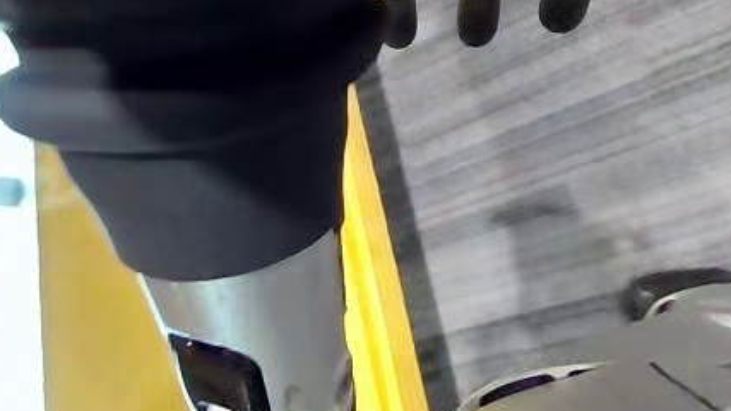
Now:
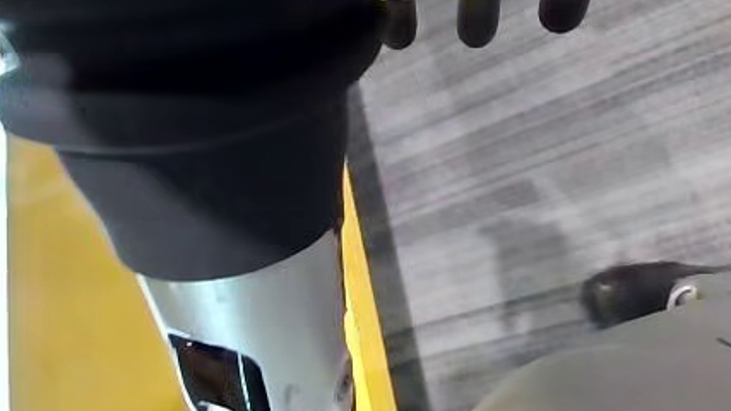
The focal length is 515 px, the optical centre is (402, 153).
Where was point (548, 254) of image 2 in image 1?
[585, 260]
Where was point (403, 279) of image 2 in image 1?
[432, 285]
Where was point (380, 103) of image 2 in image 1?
[405, 104]
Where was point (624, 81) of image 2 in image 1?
[662, 79]
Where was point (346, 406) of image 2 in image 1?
on the gripper
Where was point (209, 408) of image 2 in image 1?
on the gripper
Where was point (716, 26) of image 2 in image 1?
out of view
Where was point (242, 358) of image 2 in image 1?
on the gripper
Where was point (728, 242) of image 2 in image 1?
out of view
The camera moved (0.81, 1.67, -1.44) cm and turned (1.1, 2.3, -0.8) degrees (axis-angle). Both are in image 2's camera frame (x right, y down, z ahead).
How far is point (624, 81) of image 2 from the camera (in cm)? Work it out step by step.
Match in image 1: (662, 79)
Lens distortion: small
With the camera's turn undone = (662, 79) rotated by (-1.1, -2.3, 0.8) degrees = (637, 94)
Parallax in x = 637 − 624 = 13 px
Pixels from centre = 637 − 402 = 235 px
Depth = (focal length × move right − pixels from centre × move ahead) / parallax = (515 × 0.81 − 235 × (-1.44)) / 13 = (417.15 − (-338.4)) / 13 = 755.55 / 13 = 58.1 cm
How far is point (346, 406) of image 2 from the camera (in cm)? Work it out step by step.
Match in image 1: it moves with the camera, so can't triangulate
Depth by eye ≈ 8.9 cm
